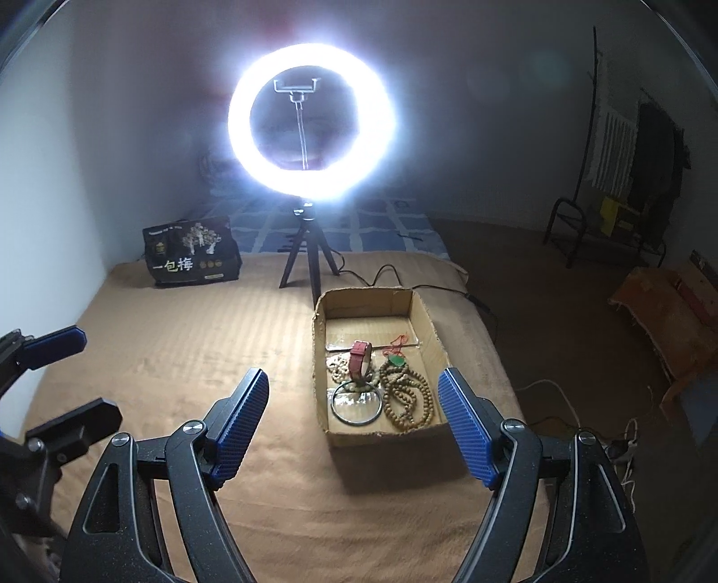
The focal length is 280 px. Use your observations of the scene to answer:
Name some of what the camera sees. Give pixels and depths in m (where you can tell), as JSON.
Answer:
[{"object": "small black tripod", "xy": [310, 251], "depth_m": 0.499}, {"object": "dark metal bangle", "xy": [357, 406]}, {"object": "red watch strap", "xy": [359, 359], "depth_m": 0.367}, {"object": "black printed bag", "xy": [191, 260], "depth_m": 0.554}, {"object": "open cardboard box", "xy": [429, 325], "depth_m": 0.419}]

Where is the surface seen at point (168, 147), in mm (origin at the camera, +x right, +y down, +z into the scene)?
(-739, -602, 798)

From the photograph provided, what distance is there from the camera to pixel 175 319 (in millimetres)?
489

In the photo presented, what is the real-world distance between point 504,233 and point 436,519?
6.144 ft

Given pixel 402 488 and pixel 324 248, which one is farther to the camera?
pixel 324 248

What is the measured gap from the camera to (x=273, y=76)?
0.311 meters

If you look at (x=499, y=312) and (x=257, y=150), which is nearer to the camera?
(x=257, y=150)

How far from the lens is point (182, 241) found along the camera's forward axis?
21.01 inches

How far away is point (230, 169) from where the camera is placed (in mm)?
1056

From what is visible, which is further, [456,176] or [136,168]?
[456,176]

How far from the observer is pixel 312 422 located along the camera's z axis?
0.346m

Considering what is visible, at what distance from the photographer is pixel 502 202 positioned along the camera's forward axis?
1.666 meters

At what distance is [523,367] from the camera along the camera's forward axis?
814 mm

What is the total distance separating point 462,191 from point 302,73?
63.53 inches

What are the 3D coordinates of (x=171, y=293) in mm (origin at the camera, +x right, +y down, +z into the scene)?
(-436, -11, 558)

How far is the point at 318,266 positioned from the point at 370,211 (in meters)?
0.558

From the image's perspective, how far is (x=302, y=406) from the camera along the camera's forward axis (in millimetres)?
365

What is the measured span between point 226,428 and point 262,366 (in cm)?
36.6
